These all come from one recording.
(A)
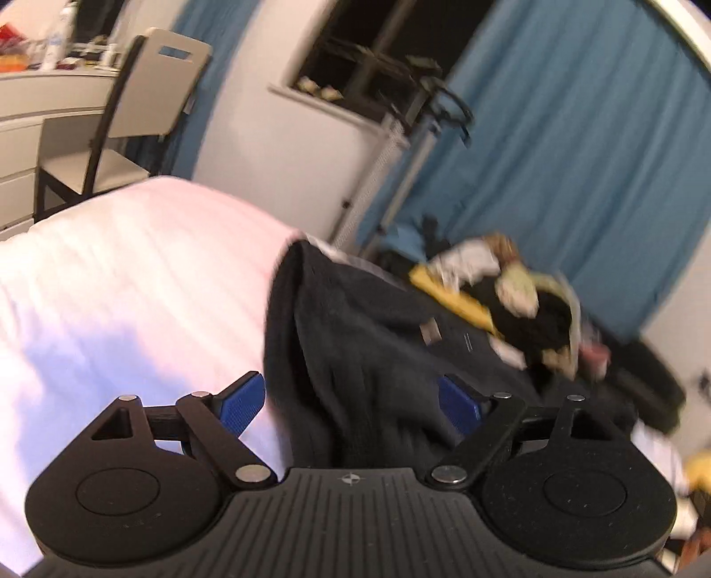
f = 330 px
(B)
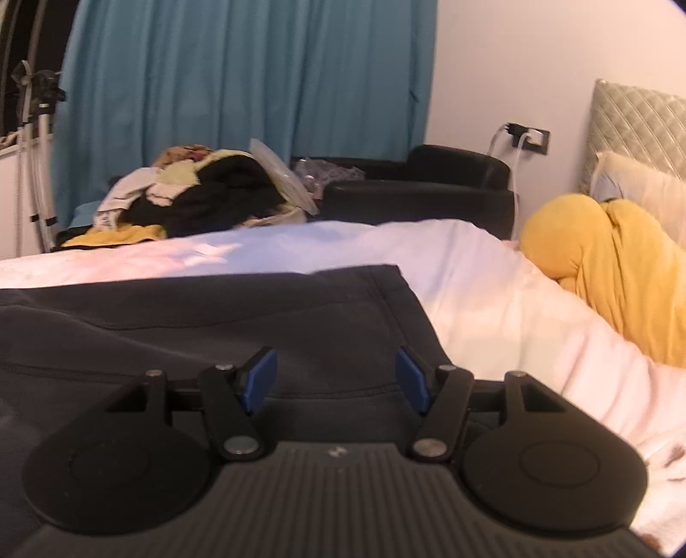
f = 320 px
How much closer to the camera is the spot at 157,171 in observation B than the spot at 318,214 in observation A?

566 mm

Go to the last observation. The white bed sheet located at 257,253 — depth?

approximately 346 mm

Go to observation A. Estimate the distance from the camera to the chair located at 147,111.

approximately 738 mm

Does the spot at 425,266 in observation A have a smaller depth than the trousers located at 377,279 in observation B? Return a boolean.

false

